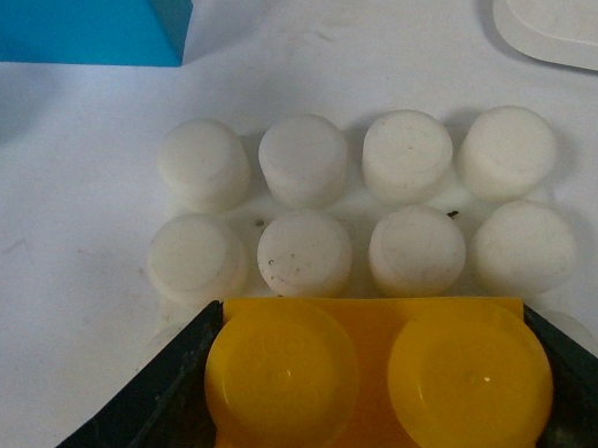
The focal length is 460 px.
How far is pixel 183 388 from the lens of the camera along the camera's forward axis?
0.239 ft

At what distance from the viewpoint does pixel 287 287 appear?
12.1 centimetres

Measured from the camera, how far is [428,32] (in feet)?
0.586

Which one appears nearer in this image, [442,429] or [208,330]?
[442,429]

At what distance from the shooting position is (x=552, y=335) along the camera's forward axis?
0.280 feet

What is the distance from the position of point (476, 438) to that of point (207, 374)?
4.4 cm

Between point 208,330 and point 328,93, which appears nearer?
point 208,330

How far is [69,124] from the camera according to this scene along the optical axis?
0.567ft

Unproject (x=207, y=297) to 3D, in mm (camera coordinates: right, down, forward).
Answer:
(-25, 20, 124)

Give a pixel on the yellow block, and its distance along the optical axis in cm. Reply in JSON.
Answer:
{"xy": [377, 383], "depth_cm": 8.3}

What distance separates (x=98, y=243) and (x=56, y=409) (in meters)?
0.052

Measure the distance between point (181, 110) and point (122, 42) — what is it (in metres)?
0.031

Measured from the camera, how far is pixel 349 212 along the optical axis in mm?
146

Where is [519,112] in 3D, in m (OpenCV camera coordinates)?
(0.068, -0.034, 0.138)

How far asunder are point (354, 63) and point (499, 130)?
0.065m

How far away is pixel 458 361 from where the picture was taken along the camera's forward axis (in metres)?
0.070

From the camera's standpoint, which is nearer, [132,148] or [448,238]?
[448,238]

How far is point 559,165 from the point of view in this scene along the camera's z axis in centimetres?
15.4
